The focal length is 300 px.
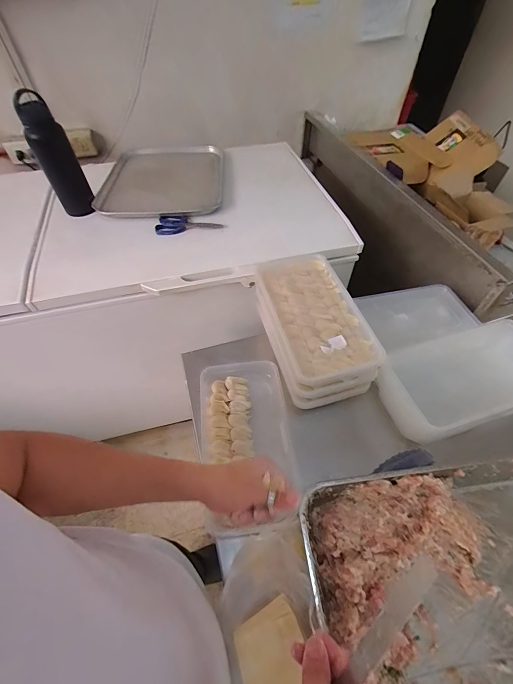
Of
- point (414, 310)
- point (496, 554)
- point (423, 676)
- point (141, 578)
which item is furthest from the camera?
point (414, 310)

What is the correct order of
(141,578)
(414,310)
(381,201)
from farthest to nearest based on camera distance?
(381,201) → (414,310) → (141,578)

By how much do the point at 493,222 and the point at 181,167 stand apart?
102.6 cm

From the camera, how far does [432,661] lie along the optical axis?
0.443 m

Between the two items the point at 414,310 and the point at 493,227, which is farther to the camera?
the point at 493,227

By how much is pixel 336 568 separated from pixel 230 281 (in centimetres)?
62.0

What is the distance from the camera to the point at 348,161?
1.210 m

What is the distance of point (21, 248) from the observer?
865mm

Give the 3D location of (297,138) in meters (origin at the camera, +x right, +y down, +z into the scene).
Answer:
(0.217, -1.069, 1.600)

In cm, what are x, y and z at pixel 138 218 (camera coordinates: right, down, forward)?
(-33.9, -35.7, 87.8)

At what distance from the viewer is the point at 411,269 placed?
1.053 m

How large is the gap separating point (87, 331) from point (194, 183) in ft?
2.293

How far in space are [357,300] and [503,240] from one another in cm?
63.4

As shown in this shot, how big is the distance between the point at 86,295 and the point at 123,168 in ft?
2.202

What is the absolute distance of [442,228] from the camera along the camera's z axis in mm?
866

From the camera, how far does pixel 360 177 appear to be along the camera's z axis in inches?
45.15

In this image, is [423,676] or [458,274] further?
[458,274]

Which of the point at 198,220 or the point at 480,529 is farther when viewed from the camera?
the point at 198,220

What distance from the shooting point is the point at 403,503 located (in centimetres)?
50.3

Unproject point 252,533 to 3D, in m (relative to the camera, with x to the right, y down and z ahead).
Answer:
(-0.006, 0.313, 0.499)

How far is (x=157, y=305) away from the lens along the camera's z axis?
811 millimetres

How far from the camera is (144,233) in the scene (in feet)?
2.848

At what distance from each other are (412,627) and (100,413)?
110.9 cm
